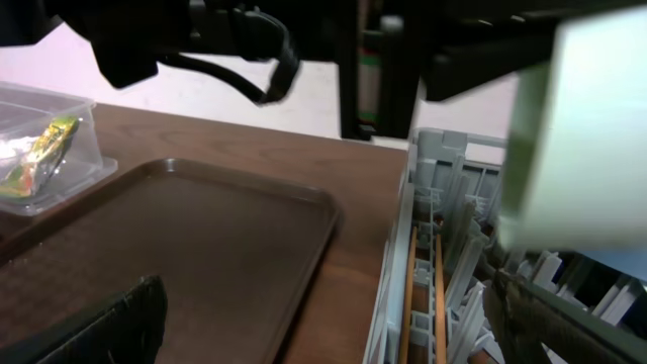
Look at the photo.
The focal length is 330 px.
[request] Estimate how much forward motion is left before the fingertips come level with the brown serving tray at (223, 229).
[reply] 0.248 m.
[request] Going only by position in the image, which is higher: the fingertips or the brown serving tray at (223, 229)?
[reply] The brown serving tray at (223, 229).
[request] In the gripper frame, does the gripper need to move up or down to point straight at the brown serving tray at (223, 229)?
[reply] Down.
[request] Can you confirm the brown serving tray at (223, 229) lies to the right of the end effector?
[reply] No.
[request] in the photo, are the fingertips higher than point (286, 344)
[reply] Yes.
